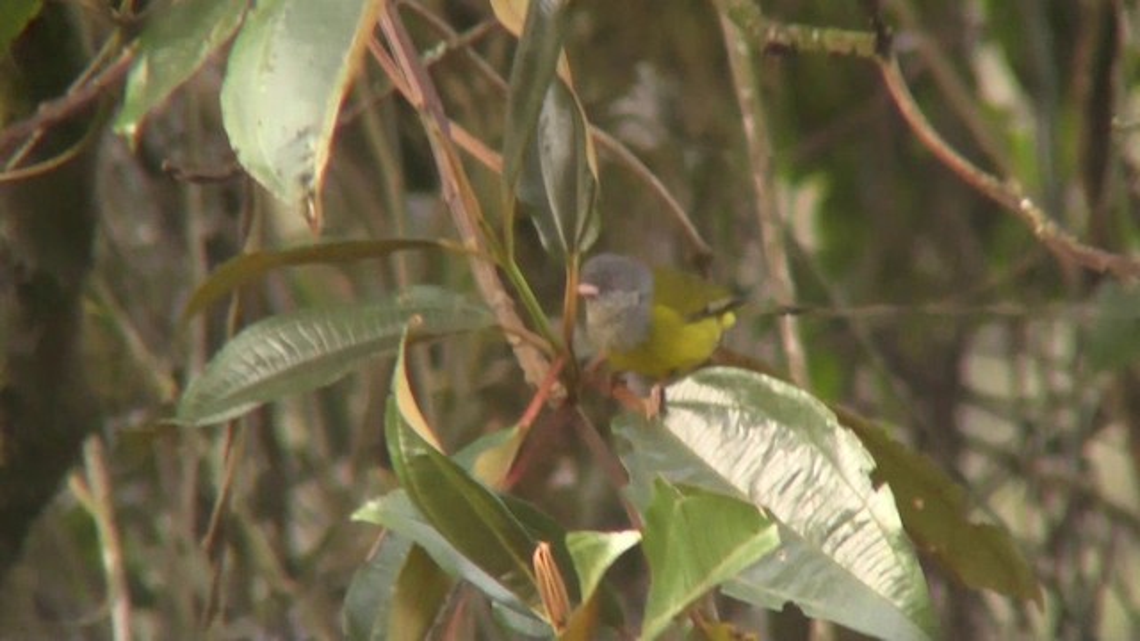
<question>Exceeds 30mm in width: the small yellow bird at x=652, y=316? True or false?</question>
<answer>true</answer>
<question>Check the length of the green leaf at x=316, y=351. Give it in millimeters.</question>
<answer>122mm</answer>
